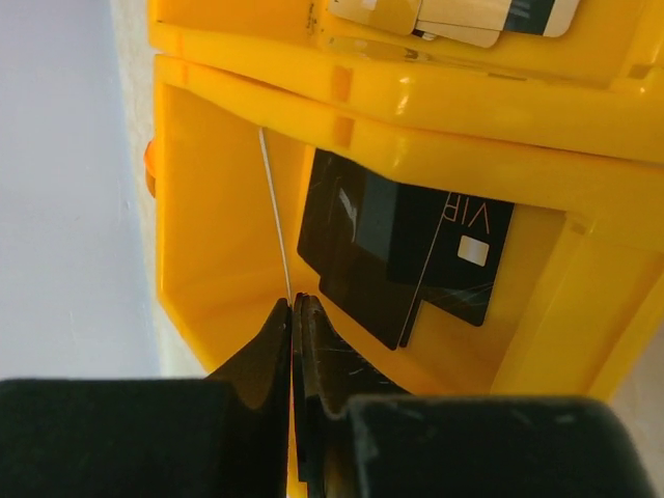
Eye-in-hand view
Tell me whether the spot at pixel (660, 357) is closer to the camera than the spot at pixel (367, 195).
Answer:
yes
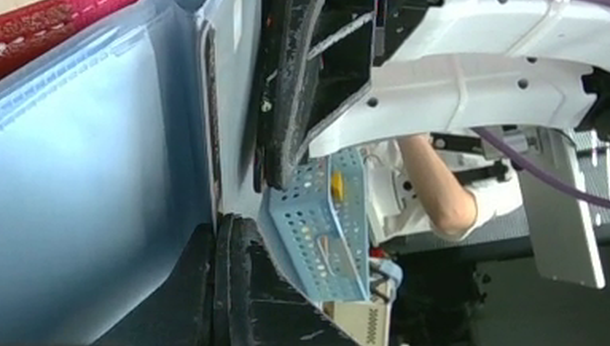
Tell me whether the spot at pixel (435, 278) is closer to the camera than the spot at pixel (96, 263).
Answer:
no
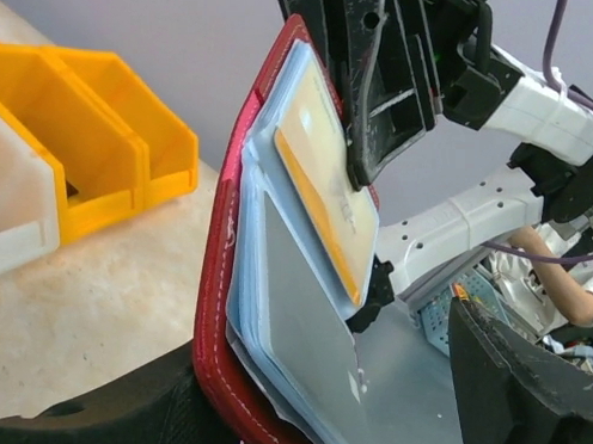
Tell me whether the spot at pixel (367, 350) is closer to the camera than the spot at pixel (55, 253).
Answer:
no
